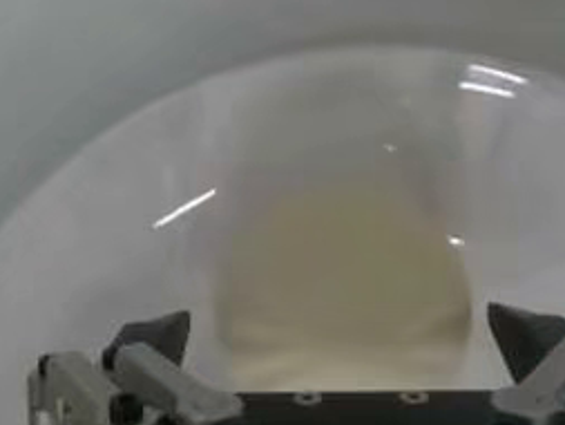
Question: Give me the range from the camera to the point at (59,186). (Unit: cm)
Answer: About 22.2 cm.

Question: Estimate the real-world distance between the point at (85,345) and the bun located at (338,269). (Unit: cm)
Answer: About 8.4 cm.

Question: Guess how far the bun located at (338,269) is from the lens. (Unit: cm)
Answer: Estimated at 24.3 cm.

